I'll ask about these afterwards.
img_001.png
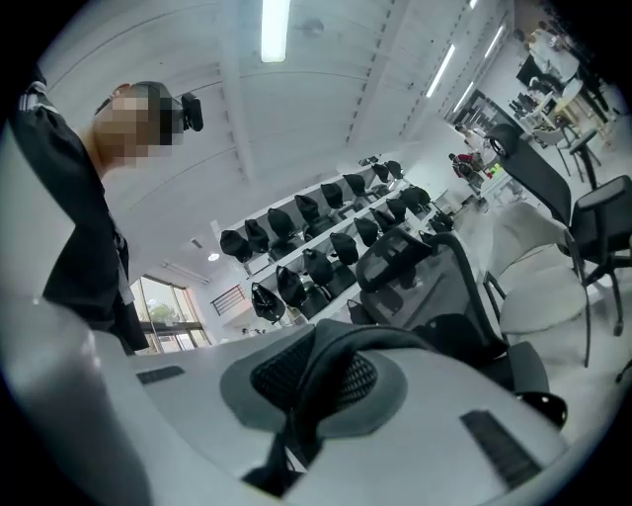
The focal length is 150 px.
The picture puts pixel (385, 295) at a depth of 67 centimeters.
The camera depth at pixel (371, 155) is 292 centimeters.
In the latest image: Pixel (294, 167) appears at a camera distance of 226 centimeters.
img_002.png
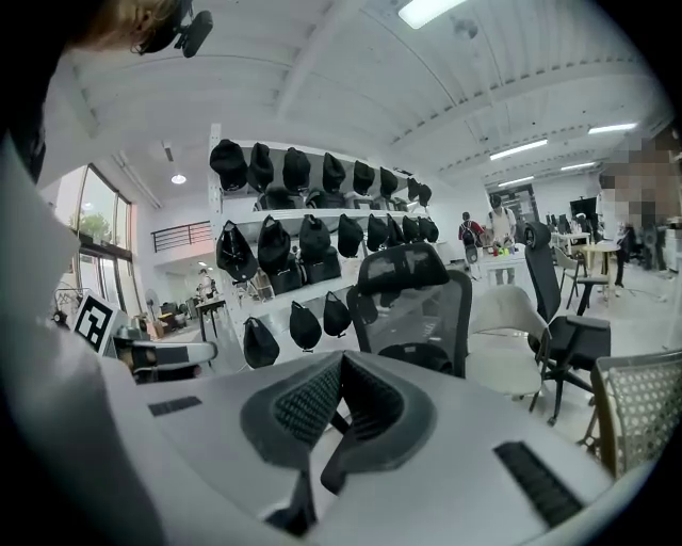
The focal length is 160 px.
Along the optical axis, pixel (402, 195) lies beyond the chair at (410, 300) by 105 centimeters.
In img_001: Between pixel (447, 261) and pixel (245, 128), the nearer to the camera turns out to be pixel (447, 261).
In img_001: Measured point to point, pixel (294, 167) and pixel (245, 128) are 118 centimeters apart.
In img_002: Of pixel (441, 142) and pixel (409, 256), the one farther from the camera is pixel (441, 142).
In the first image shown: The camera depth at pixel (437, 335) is 46 centimeters.
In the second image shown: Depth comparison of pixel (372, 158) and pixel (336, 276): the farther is pixel (372, 158).
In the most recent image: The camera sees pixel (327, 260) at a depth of 112 centimeters.
